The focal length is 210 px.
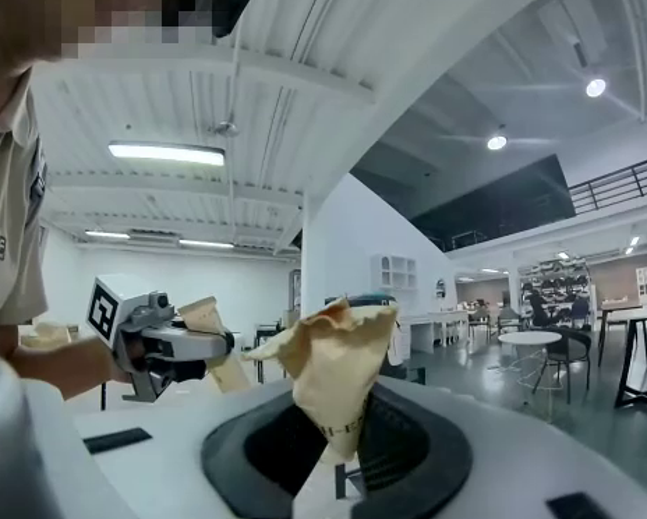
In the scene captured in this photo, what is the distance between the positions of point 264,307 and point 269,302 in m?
0.22

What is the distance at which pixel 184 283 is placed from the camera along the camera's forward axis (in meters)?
5.06

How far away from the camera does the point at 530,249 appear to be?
4.44m

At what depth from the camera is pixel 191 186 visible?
2.66 m

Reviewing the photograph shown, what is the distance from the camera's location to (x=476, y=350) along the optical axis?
10.708ft

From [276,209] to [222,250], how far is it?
8.873 ft

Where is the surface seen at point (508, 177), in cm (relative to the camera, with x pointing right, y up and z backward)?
(591.8, 275.8, -512.3)

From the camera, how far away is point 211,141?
1.98 metres

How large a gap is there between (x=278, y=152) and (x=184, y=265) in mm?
4496

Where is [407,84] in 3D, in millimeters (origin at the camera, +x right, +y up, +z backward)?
(530, 1176, -1103)

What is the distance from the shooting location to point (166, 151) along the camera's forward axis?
1627 mm

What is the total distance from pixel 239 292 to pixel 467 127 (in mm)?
8287

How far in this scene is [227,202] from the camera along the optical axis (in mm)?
3474

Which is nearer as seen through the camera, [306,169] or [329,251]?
[306,169]

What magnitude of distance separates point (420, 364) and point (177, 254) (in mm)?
6138

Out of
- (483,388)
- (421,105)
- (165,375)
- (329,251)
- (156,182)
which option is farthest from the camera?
(421,105)

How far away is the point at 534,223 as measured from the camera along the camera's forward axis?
4.45 meters

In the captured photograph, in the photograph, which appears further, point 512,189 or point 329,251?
point 512,189

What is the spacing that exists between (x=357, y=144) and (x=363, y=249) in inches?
94.85

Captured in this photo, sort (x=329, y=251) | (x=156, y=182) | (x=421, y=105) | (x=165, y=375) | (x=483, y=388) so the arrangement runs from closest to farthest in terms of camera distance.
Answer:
1. (x=165, y=375)
2. (x=483, y=388)
3. (x=156, y=182)
4. (x=329, y=251)
5. (x=421, y=105)

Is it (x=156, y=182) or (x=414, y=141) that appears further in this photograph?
(x=414, y=141)

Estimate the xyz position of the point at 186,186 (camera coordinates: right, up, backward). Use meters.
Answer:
(-1.926, 1.025, -2.632)

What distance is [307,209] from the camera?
2793mm
